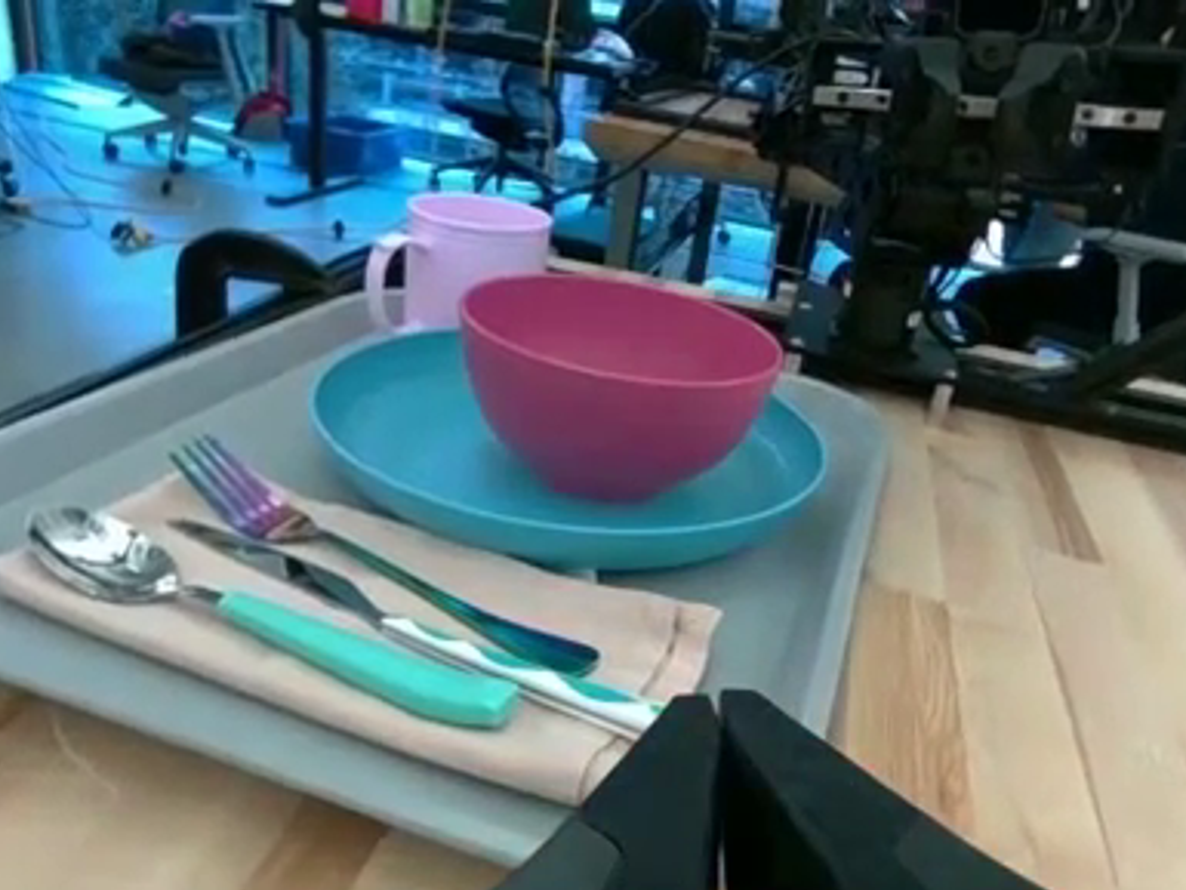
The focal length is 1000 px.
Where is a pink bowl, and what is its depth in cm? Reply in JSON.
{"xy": [666, 355], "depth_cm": 51.2}
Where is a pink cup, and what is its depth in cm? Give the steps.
Location: (475, 241)
Edge pixels: (371, 261), (546, 261)
Size in pixels = 546 − 371 = 175 px
True size ≈ 10.8 cm
Distance = focal length × true size ÷ size in pixels = 1000 × 10.8 ÷ 175 = 61.7 cm
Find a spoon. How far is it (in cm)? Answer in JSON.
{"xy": [97, 555], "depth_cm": 35.7}
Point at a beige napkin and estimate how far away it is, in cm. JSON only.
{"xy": [549, 756], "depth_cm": 31.1}
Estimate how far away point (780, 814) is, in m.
0.078
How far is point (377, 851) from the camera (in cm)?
28.2
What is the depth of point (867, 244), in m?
0.682
